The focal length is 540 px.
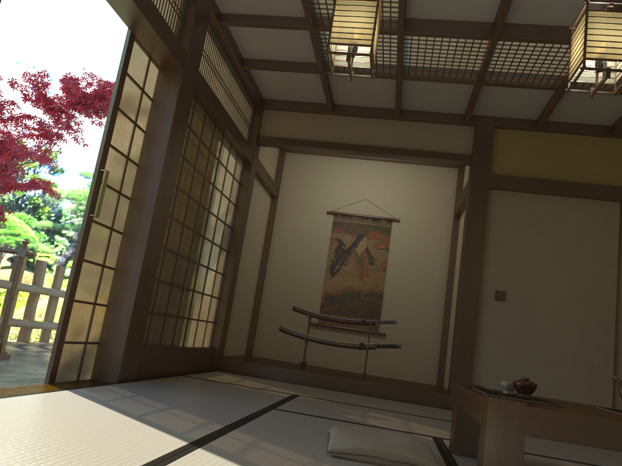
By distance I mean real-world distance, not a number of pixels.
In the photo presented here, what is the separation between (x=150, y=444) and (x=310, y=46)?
379cm

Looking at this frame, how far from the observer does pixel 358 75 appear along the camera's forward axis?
278cm

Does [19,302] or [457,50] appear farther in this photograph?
[19,302]

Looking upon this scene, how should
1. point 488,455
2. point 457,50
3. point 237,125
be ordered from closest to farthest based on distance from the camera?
point 488,455 → point 457,50 → point 237,125

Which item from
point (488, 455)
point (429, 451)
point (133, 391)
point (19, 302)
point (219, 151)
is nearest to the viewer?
point (488, 455)

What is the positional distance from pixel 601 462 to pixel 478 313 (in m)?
2.17

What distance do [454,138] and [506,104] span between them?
62cm

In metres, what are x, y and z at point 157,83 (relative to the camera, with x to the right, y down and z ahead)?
(-1.11, -1.09, 3.91)

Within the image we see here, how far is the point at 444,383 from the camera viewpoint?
6344mm

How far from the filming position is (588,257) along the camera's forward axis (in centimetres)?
527

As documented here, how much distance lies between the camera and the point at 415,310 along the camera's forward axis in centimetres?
671

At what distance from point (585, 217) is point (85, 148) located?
8812 mm

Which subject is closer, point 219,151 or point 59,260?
point 219,151

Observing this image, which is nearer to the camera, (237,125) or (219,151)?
(219,151)

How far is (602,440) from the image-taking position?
1.84m

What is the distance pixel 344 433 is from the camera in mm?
2344

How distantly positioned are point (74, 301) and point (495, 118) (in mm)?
4413

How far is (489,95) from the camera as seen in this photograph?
520 cm

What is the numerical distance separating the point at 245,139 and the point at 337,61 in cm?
285

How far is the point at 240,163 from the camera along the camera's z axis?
18.9 ft

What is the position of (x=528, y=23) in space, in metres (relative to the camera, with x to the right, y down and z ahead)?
(1.66, -1.59, 4.10)

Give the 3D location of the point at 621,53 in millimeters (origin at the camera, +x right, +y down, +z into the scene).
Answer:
(1384, -802, 2399)

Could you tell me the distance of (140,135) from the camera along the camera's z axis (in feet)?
12.5
